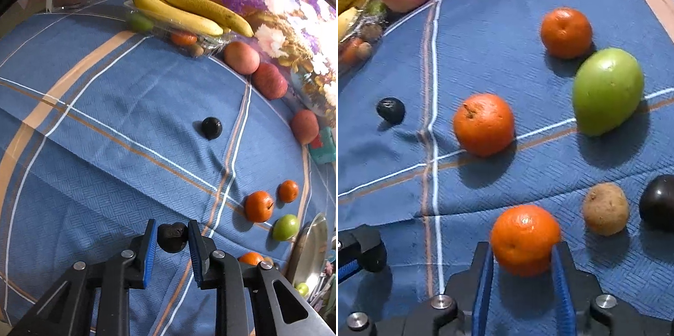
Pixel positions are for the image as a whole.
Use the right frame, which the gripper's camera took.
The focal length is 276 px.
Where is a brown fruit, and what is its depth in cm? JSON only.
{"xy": [605, 208], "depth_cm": 12.7}
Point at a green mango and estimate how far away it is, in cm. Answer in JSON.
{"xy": [607, 91], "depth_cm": 13.2}
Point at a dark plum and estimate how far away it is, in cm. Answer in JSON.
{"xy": [666, 202], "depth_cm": 11.7}
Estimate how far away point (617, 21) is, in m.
0.172
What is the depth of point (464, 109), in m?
0.163
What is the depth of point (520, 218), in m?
0.123
